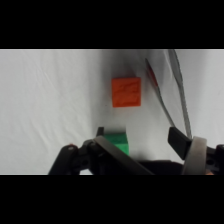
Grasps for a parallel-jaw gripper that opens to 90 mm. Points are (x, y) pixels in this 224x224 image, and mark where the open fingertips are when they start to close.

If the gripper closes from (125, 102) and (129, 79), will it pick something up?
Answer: No

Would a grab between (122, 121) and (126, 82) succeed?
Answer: No

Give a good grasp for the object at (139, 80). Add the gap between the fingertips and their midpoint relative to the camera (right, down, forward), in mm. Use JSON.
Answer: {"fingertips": [[106, 93], [143, 90]], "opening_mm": 79, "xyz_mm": [27, -47, 262]}

